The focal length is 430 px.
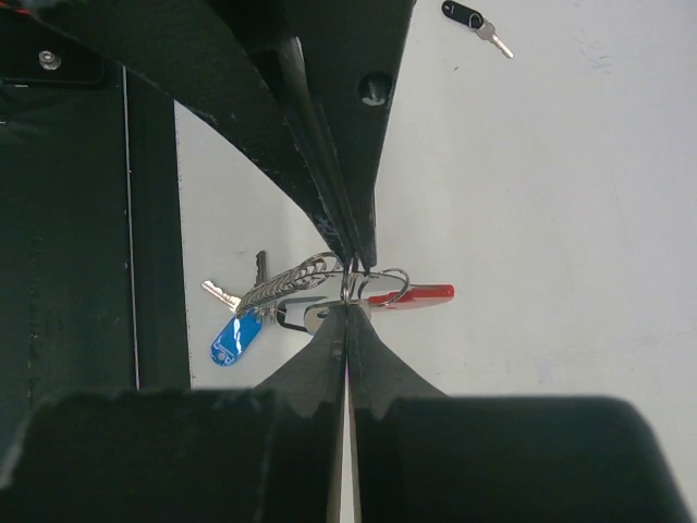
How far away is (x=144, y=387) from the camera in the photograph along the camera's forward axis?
11.75 inches

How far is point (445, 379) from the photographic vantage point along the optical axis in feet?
1.19

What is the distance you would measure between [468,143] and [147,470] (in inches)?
16.98

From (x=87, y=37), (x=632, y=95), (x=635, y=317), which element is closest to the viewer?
(x=87, y=37)

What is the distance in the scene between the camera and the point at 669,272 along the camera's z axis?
0.46m

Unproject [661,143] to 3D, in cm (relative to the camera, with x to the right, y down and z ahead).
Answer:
(36.6, -14.6, 49.4)

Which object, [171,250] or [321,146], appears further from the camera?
[171,250]

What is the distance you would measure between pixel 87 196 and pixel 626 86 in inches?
22.64

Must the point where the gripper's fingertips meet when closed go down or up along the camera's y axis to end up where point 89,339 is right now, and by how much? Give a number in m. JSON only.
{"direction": "down", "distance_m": 0.032}

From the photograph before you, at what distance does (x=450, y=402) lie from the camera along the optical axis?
0.03m

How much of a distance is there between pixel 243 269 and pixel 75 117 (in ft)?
0.55

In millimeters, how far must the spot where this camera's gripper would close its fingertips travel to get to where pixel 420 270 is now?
236

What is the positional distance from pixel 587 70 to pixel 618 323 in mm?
288

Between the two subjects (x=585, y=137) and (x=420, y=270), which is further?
(x=585, y=137)

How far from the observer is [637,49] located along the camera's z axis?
514mm

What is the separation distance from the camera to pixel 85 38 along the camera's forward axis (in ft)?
0.21

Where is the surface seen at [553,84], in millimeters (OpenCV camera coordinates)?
(225, -202, 465)

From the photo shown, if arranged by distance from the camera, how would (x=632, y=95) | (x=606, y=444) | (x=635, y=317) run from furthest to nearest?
(x=632, y=95) > (x=635, y=317) > (x=606, y=444)

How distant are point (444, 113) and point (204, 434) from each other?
16.97 inches

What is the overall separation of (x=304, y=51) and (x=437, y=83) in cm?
38.3

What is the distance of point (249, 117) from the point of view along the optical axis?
91mm

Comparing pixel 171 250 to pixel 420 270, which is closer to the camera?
pixel 171 250

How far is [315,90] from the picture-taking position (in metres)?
0.09

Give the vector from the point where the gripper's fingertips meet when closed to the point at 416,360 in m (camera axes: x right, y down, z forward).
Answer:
(0.058, 0.061, 0.209)

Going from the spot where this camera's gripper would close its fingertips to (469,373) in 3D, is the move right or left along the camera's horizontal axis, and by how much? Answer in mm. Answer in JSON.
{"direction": "right", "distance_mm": 106}

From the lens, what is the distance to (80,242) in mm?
301

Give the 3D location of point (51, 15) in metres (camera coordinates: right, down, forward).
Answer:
(-0.043, -0.036, 0.061)
